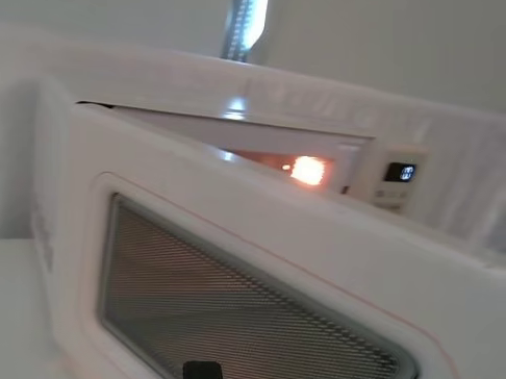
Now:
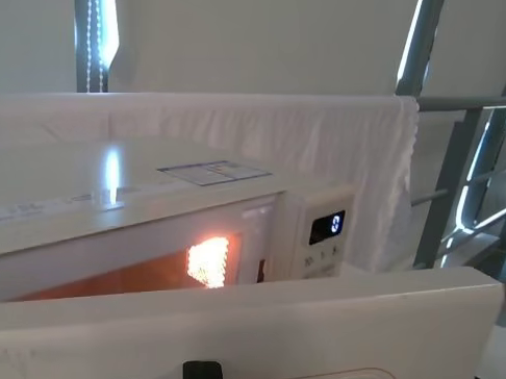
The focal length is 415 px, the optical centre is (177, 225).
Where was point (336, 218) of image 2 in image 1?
[409, 168]
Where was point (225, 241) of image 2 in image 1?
[322, 161]
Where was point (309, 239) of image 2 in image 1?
[384, 177]
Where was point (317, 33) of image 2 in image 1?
[447, 47]
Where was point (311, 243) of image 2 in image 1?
[385, 180]
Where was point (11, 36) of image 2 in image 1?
[181, 12]
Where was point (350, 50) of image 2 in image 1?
[481, 68]
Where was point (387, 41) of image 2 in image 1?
out of view
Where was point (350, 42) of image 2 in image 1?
[483, 60]
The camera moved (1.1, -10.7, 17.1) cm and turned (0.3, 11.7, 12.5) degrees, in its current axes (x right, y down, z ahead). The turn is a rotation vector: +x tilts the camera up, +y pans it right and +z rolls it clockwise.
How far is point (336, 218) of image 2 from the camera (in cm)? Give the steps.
Same point in image 1: (409, 168)
Lens distortion: small
Corrected for the turn = (409, 168) rotated by (-0.3, -11.7, -12.5) degrees = (293, 139)
Shift in y = 139 - 218 = -79 px
Pixels from centre = 139 - 225 = -86 px
Depth = (focal length · move down - pixels from centre · move ahead) / shift = (415 · (-10.7) - (-86) · 17.1) / (-79) = (-4440.5 - (-1470.6)) / (-79) = -2969.9 / (-79) = 37.6 cm
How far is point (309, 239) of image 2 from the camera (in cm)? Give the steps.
Same point in image 1: (384, 177)
Lens distortion: small
Corrected for the turn = (384, 177) rotated by (-0.3, -11.7, -12.5) degrees = (274, 151)
Shift in y = 151 - 239 = -88 px
Pixels from centre = 151 - 225 = -74 px
Depth = (focal length · move down - pixels from centre · move ahead) / shift = (415 · (-10.7) - (-74) · 17.1) / (-88) = (-4440.5 - (-1265.4)) / (-88) = -3175.1 / (-88) = 36.1 cm
